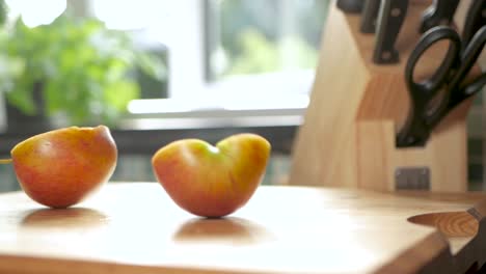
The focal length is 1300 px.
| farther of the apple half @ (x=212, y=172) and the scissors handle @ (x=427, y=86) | The scissors handle |
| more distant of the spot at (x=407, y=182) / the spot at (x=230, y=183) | The spot at (x=407, y=182) |
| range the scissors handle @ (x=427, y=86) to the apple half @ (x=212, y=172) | 24 centimetres |
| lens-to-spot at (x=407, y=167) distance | 108 centimetres |
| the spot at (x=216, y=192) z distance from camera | 84 centimetres |
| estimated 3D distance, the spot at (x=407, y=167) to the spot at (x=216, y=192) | 29 centimetres |
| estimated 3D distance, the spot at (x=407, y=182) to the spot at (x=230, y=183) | 28 centimetres |
